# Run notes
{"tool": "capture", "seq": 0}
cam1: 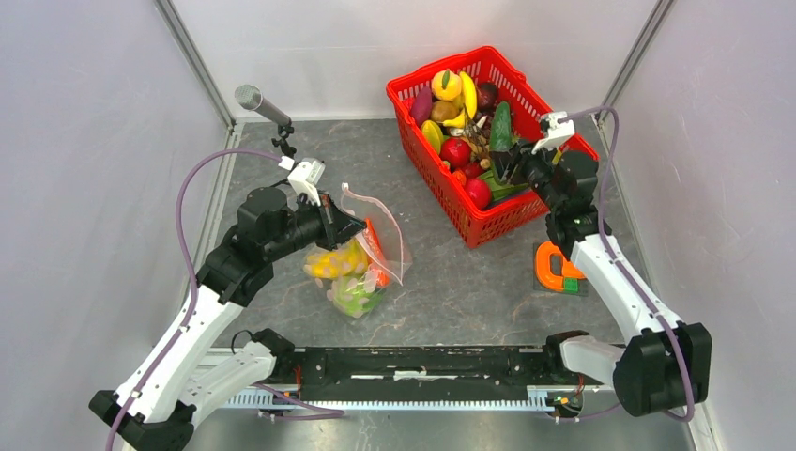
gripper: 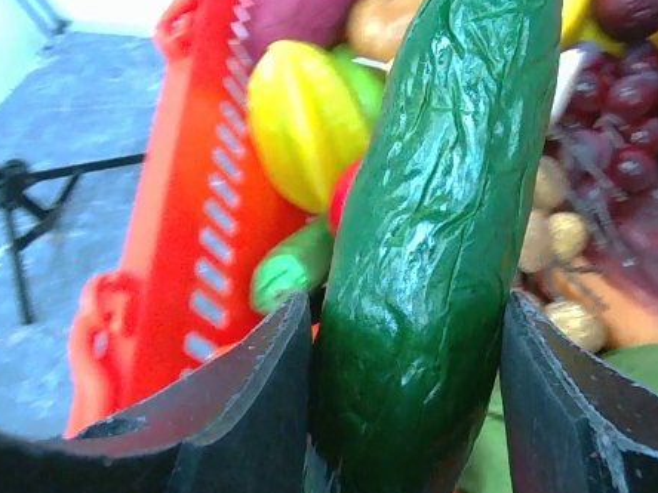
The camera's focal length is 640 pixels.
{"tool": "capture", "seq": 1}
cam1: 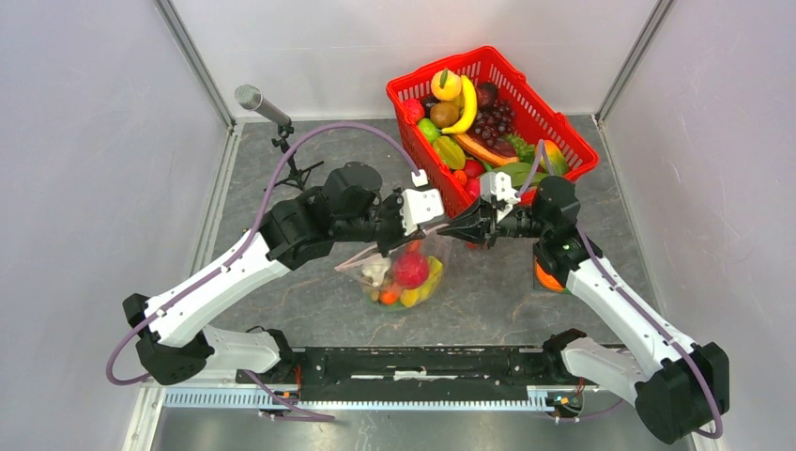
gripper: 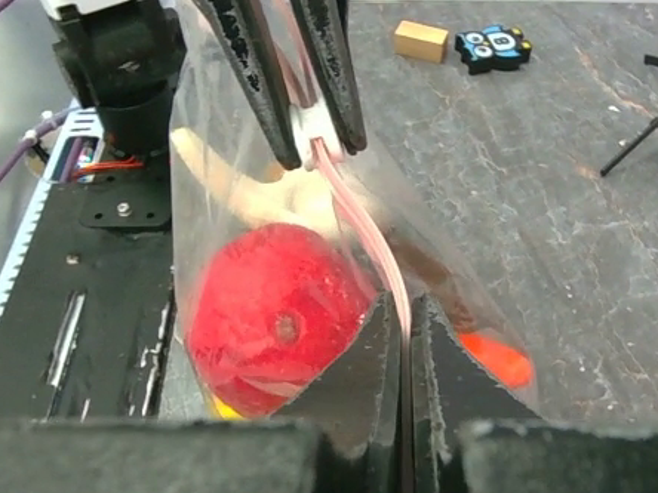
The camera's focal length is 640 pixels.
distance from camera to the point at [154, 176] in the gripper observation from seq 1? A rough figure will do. Roughly 55 cm from the viewpoint.
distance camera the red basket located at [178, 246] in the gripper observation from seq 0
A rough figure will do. The red basket located at [178, 246] in the gripper observation from seq 0 sits about 26 cm away.
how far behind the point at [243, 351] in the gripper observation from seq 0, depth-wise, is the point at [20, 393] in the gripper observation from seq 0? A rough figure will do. About 44 cm further away.
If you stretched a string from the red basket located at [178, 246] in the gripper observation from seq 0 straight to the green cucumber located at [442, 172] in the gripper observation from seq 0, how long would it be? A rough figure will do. The distance is about 16 cm.
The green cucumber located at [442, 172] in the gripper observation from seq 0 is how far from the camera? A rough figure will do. I'd say 13 cm.
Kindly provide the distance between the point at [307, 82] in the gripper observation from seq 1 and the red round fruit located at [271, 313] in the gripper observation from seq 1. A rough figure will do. ~9 cm
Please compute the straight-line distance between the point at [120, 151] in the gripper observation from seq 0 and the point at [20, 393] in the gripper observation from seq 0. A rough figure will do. My estimate is 25 cm.
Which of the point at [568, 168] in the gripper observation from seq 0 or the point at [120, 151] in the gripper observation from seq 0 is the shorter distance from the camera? The point at [568, 168] in the gripper observation from seq 0 is closer.
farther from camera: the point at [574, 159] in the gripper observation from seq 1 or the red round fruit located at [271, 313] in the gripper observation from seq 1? the point at [574, 159] in the gripper observation from seq 1
